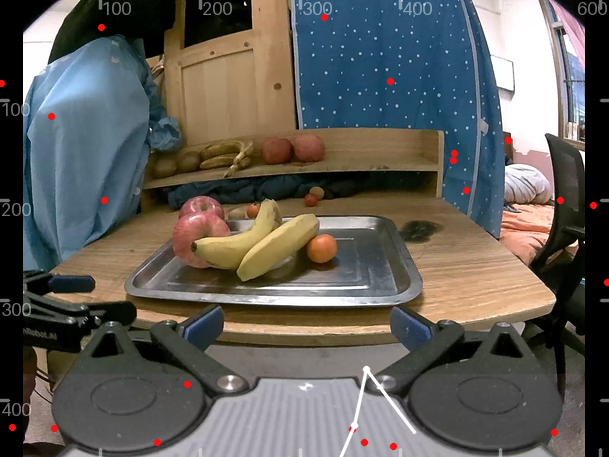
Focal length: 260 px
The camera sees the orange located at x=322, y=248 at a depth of 266 millimetres.
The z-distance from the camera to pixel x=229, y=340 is 193 millimetres.
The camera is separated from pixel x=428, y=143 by 491 millimetres.
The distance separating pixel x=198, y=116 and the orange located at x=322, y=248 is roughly 544 millimetres.
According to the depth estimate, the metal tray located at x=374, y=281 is 238 millimetres from the camera.
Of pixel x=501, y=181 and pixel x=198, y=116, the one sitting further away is pixel x=198, y=116.
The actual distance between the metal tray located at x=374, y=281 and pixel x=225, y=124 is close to 547 millimetres.
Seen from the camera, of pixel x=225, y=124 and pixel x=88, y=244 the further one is pixel x=225, y=124.
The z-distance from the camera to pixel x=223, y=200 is 524 millimetres.
